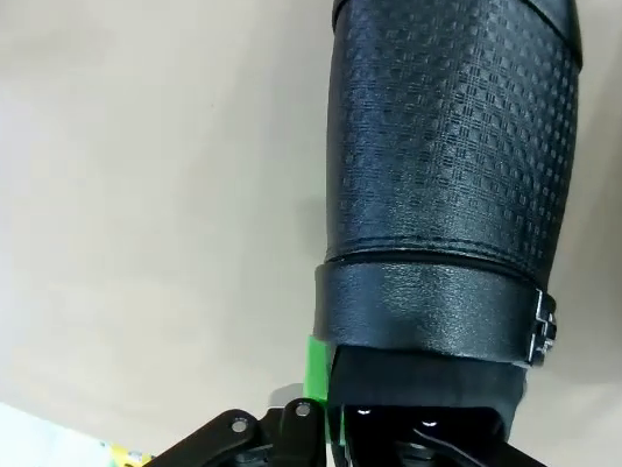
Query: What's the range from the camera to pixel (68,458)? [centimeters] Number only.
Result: 59.4
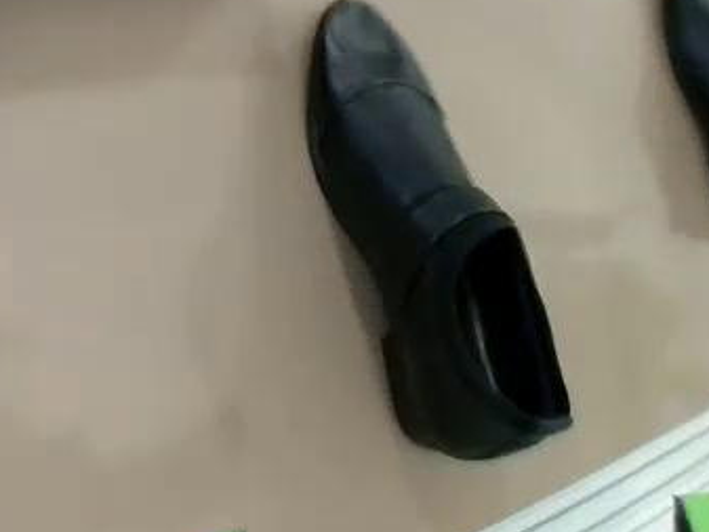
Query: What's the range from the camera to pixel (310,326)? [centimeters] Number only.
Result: 42.1
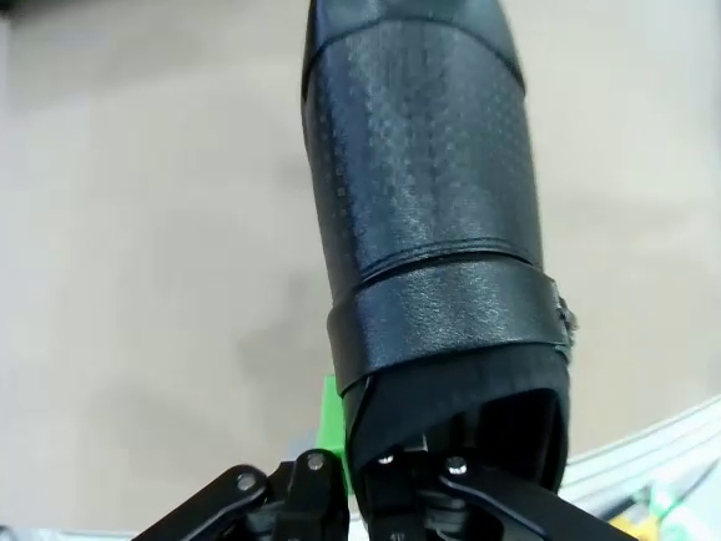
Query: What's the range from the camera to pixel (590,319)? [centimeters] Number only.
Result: 28.8
